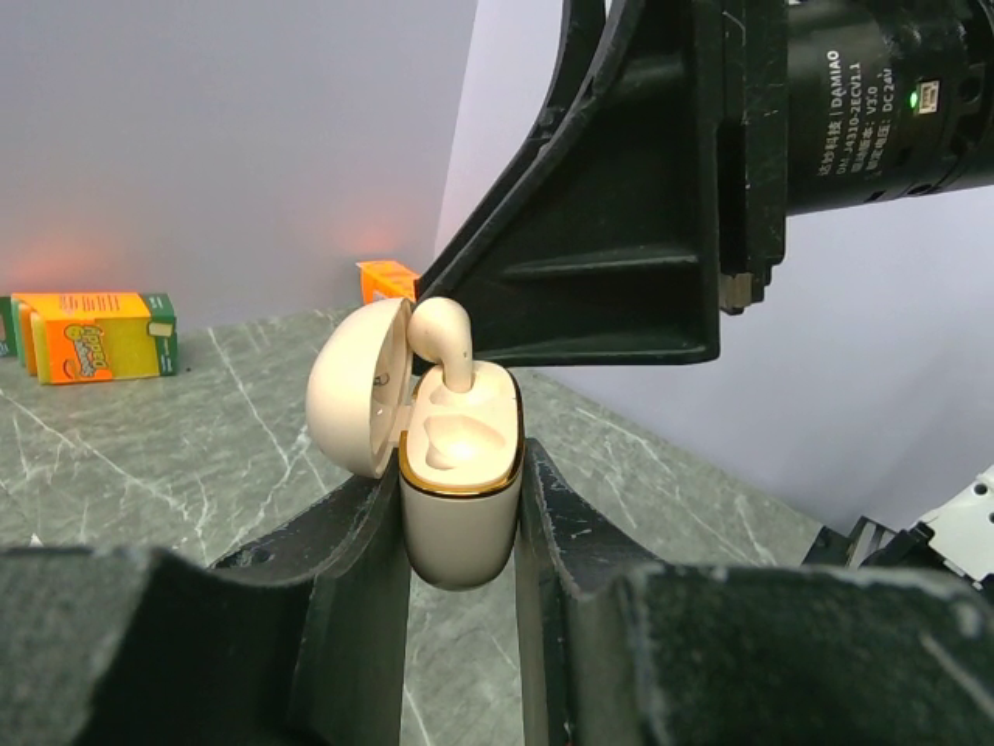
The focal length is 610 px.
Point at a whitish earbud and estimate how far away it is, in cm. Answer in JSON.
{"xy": [440, 338], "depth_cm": 13.4}
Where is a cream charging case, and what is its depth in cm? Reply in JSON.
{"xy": [457, 442], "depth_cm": 11.6}
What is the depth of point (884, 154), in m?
0.15
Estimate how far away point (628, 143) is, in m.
0.14
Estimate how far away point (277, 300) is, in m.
0.85
